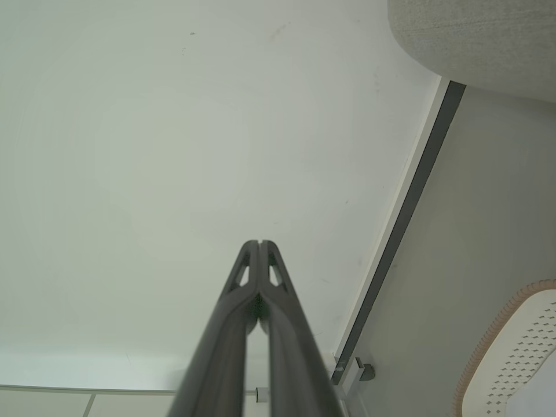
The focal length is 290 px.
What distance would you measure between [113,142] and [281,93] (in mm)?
389

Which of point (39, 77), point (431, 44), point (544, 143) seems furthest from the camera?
point (39, 77)

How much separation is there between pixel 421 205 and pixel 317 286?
39.0 centimetres

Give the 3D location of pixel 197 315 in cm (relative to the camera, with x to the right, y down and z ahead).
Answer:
(-27.0, 35.7, 91.0)

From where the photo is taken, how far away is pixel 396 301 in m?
0.844

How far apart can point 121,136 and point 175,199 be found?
0.187 m

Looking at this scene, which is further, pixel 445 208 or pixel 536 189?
pixel 445 208

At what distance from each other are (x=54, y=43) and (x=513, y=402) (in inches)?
39.94

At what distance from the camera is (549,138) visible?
472mm

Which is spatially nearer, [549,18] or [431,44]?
[549,18]

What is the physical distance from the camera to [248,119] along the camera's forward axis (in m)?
0.641

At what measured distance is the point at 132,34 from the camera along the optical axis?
0.540m

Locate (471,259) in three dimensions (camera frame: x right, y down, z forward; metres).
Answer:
(0.409, 0.107, 0.600)

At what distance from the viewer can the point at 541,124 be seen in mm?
487

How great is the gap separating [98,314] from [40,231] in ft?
1.080

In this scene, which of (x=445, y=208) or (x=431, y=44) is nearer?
(x=431, y=44)

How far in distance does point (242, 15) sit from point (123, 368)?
120.3cm

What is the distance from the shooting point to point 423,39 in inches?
12.31

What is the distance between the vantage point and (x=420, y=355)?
2.362 ft

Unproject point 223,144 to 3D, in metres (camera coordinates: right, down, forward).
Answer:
(-0.128, -0.148, 0.661)

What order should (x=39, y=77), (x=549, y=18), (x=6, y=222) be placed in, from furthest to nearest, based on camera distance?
(x=6, y=222)
(x=39, y=77)
(x=549, y=18)

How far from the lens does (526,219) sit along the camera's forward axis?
496 millimetres

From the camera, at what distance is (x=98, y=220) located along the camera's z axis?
713 millimetres
